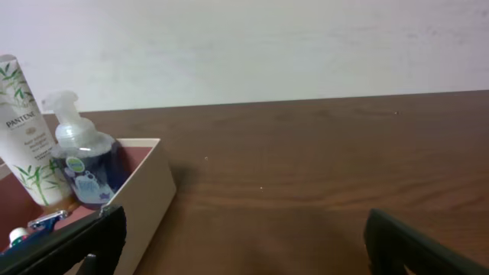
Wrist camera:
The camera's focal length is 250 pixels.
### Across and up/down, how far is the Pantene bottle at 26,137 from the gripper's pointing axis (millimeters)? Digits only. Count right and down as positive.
[-252, 49]

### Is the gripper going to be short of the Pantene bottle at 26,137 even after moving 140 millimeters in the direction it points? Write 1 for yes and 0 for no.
1

